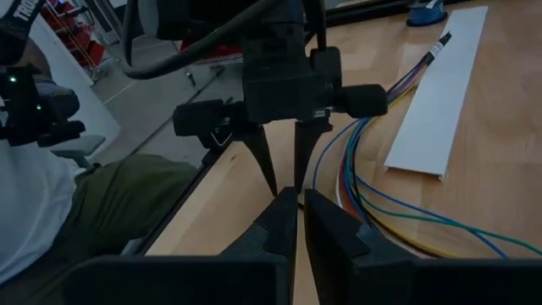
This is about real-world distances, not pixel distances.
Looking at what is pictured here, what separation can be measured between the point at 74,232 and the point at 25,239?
0.079 m

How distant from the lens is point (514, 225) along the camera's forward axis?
194 millimetres

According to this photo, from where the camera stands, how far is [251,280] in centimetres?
3.6

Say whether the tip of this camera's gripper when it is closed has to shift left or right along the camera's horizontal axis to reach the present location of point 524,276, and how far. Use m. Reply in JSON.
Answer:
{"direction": "right", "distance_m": 0.022}

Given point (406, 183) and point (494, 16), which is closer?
point (406, 183)

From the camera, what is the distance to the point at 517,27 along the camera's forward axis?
38.1 centimetres

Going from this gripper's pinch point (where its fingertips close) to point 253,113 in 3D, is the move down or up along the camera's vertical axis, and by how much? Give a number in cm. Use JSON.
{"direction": "up", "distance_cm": 4.5}

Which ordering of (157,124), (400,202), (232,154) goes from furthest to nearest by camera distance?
1. (157,124)
2. (232,154)
3. (400,202)

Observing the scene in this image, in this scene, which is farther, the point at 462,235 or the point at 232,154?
the point at 232,154

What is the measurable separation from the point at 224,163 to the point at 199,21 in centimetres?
20.7

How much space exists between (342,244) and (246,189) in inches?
10.01

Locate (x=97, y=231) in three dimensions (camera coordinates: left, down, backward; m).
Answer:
(0.356, 0.160, -0.556)

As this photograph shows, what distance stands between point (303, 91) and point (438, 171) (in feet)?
0.484

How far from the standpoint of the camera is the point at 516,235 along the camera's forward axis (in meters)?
0.189

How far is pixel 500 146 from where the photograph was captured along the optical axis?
0.810 ft

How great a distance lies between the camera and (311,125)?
25.1cm

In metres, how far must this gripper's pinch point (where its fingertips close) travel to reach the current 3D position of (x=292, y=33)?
0.156

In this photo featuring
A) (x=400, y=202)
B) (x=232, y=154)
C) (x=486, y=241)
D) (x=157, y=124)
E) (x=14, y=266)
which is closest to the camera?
(x=486, y=241)

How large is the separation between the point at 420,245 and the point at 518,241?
0.060 metres

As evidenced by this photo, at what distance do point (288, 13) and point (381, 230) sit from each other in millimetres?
187

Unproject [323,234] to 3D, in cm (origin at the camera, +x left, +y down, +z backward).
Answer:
(-1.4, 2.2, -7.6)

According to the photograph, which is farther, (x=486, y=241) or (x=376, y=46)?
(x=376, y=46)

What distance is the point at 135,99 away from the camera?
3.119 m

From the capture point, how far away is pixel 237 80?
8.410 feet

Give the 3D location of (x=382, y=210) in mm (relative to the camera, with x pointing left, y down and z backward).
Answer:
(-94, 49, -236)

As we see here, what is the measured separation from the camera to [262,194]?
29.9cm

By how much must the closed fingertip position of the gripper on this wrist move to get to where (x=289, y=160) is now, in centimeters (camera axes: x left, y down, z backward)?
(-0.9, -1.0, -21.9)
